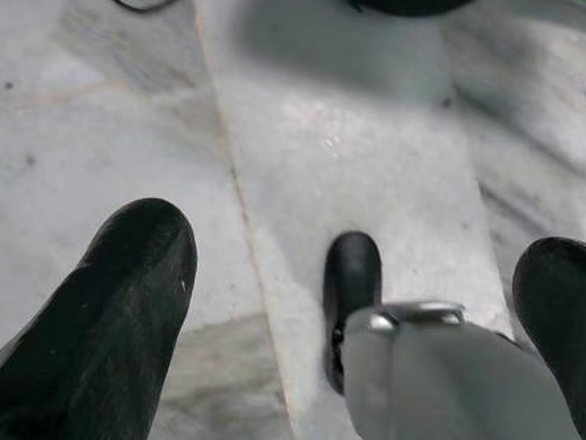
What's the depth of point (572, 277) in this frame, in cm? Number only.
8.3

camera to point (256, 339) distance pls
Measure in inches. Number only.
24.4

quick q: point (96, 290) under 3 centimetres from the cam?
nope

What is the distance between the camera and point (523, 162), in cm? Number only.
64.6

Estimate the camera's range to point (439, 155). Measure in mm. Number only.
643

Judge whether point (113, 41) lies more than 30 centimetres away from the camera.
yep

